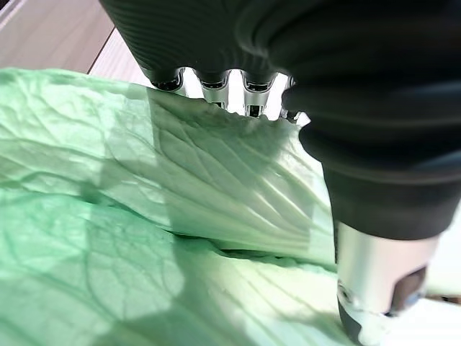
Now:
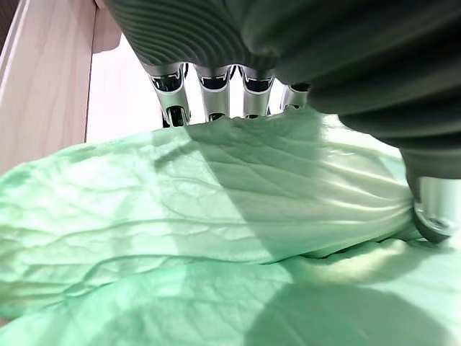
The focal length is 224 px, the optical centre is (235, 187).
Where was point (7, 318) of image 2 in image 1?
out of view
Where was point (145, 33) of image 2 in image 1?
on the gripper
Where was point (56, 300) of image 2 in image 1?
out of view
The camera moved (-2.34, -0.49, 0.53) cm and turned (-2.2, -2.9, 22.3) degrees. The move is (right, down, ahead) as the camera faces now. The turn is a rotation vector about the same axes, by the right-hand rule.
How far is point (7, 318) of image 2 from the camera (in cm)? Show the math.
Match in image 1: out of view, so can't triangulate
Estimated depth: about 9.2 cm
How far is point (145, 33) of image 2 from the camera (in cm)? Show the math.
Match in image 1: it moves with the camera, so can't triangulate
Estimated depth: about 6.8 cm
